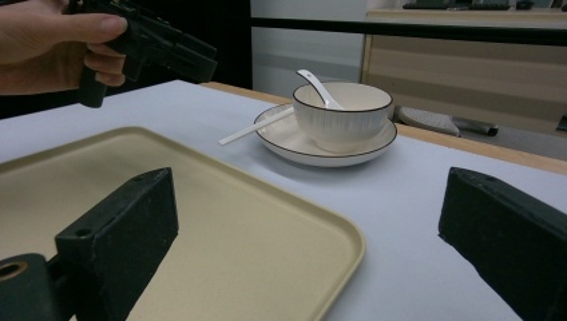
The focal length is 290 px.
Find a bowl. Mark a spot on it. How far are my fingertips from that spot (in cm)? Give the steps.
Where the fingertips would meet: at (305, 182), depth ~ 11.2 cm
Bowl: at (341, 130), depth ~ 30.9 cm
Ahead = object depth - fingertip depth = 30.9 - 11.2 = 19.7 cm
Right of the fingertips ~ 5.4 cm
Down from the fingertips ~ -4.1 cm
Straight-line distance = sqrt(ahead**2 + right**2 + down**2) = sqrt(19.7**2 + 5.4**2 + (-4.1)**2) = 20.8 cm
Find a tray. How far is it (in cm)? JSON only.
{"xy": [261, 262], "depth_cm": 21.4}
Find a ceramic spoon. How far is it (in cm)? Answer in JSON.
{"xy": [316, 82], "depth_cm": 37.8}
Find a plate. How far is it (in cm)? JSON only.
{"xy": [278, 133], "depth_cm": 39.6}
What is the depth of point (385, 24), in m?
0.95
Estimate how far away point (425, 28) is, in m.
0.93
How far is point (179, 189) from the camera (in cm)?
29.6
